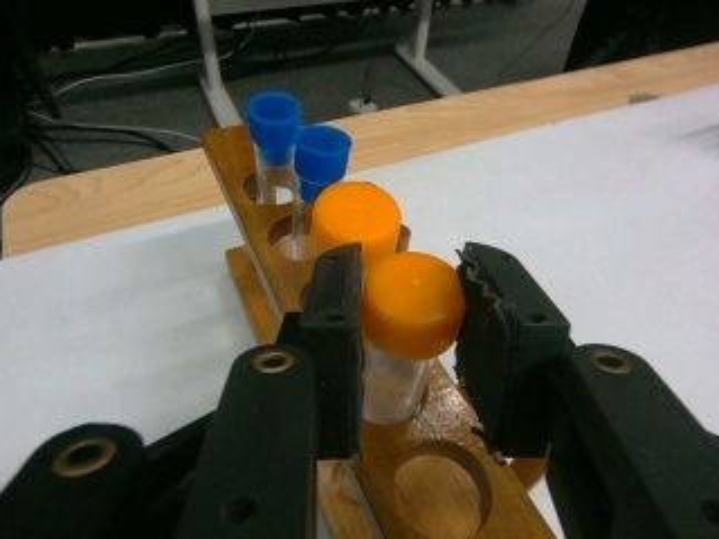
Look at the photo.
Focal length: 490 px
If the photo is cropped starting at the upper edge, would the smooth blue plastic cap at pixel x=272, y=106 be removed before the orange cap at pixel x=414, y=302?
yes
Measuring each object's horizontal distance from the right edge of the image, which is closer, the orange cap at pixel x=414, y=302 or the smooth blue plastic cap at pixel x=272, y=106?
the orange cap
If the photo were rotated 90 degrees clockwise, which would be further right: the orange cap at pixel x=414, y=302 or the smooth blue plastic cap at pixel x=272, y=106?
the smooth blue plastic cap
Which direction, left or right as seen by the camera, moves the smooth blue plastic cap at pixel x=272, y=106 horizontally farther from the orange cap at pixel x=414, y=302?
left
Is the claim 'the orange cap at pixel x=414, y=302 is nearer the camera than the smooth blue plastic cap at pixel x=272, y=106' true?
yes
